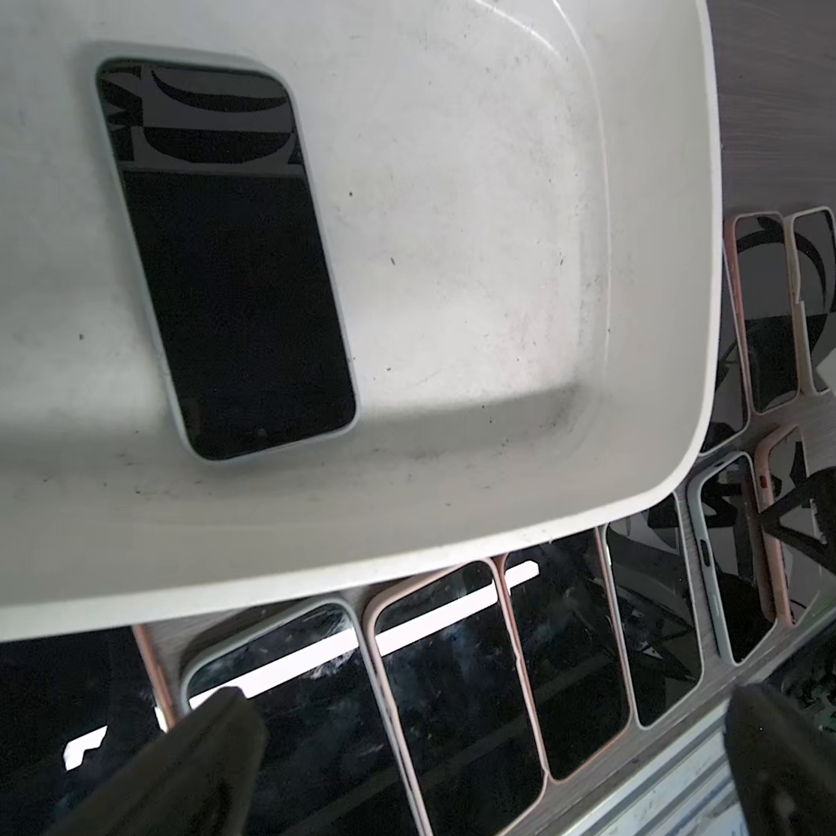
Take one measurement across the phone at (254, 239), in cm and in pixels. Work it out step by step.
Real span ~ 7.2 cm
Endpoints: (142, 267), (317, 224)
Span in the image = sqrt((317 - 142)**2 + (267 - 224)**2) = 180 px
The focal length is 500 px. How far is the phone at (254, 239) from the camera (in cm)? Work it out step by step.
Distance = focal length * real span / span in the image = 500 * 7.2 / 180 = 20.0 cm
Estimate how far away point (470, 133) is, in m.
0.27
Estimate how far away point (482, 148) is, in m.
0.27
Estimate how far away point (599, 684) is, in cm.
32.6
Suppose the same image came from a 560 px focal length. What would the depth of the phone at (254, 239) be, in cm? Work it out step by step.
Distance = focal length * real span / span in the image = 560 * 7.2 / 180 = 22.4 cm
